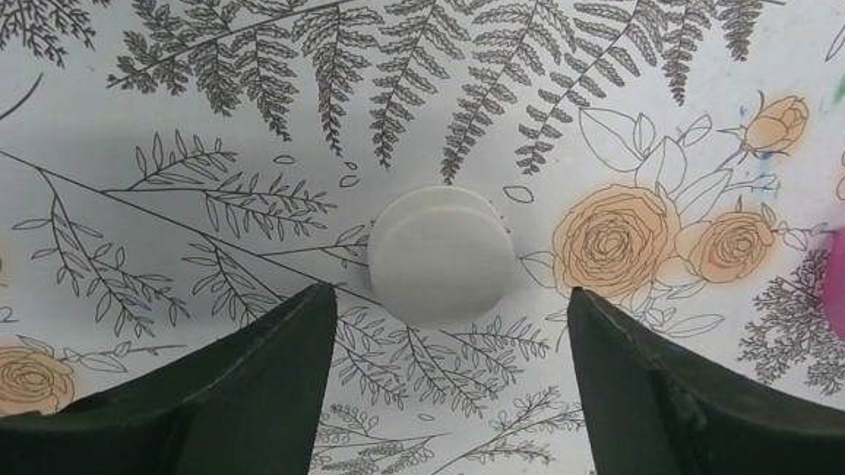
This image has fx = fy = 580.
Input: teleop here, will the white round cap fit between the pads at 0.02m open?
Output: no
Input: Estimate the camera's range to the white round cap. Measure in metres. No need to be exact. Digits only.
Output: 0.15
